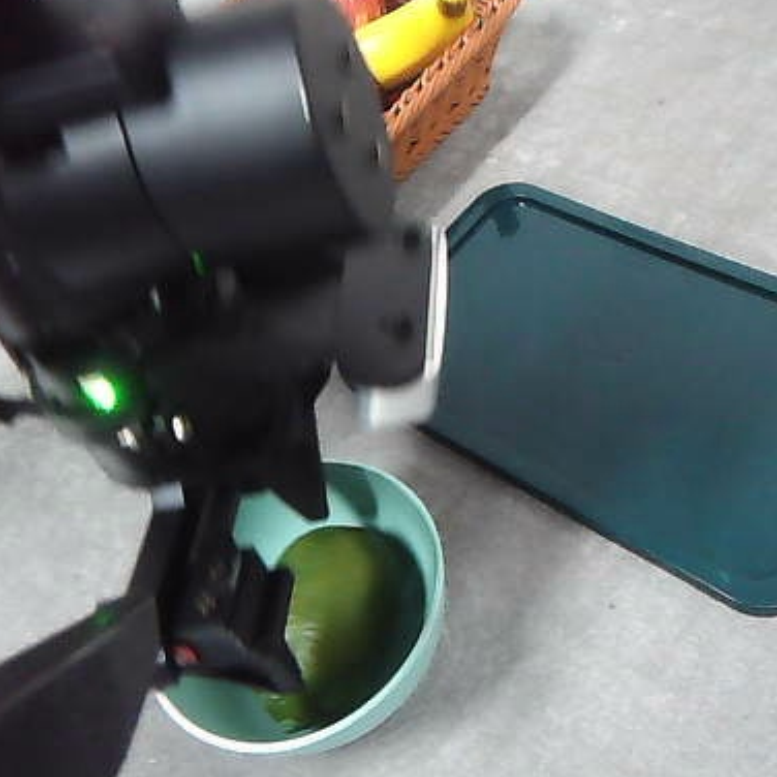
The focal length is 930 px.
What 3D move, in the hand's own frame, puts the fingertips on the teal bowl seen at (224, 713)?
1: left 4 in, up 7 in, forward 7 in
2: right 4 in, down 7 in, forward 7 in
3: right 4 in, up 7 in, forward 7 in
4: left 4 in, down 7 in, forward 7 in
4
How far in the gripper's pointing direction does the dark tray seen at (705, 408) lie beyond the fingertips?
1: 6 in
2: 12 in
3: 24 in
2
Can you confirm the jaws are lined up with the dark tray to within 2 in?
1: Yes
2: No
2
